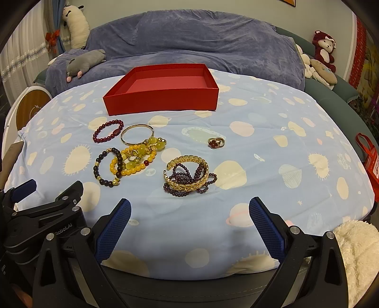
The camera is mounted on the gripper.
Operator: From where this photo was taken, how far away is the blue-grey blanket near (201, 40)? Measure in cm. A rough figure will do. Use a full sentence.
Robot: The estimated depth of the blue-grey blanket near (201, 40) from the camera is 97 cm.
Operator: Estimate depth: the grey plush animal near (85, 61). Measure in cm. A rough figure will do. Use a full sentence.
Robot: Relative to the camera, the grey plush animal near (85, 61) sits at a depth of 77 cm.
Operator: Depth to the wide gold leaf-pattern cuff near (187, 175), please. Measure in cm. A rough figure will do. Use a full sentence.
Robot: The estimated depth of the wide gold leaf-pattern cuff near (187, 175) from the camera is 18 cm.
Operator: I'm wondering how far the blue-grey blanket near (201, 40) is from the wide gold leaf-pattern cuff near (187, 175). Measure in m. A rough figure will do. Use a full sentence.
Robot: The distance separating the wide gold leaf-pattern cuff near (187, 175) and the blue-grey blanket near (201, 40) is roughly 1.32 m.
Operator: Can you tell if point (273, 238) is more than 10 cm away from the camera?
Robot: No
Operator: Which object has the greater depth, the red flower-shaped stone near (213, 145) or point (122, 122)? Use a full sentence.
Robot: Between the red flower-shaped stone near (213, 145) and point (122, 122), the object deeper in the scene is point (122, 122).
